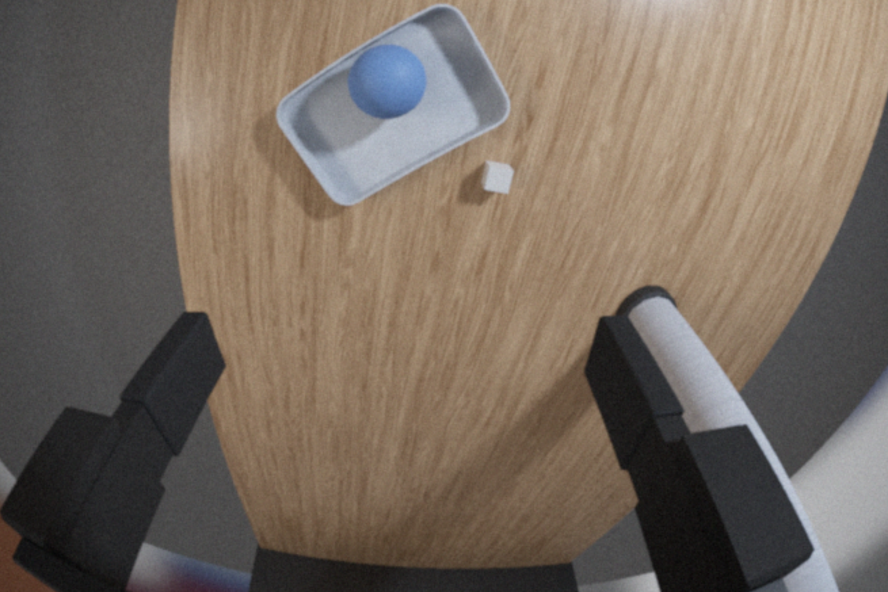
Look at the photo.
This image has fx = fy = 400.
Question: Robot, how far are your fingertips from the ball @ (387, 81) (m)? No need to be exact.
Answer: 0.25

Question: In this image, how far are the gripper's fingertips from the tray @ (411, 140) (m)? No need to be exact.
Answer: 0.31

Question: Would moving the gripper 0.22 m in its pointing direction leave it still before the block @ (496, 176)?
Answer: Yes

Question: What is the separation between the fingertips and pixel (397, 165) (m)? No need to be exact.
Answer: 0.31

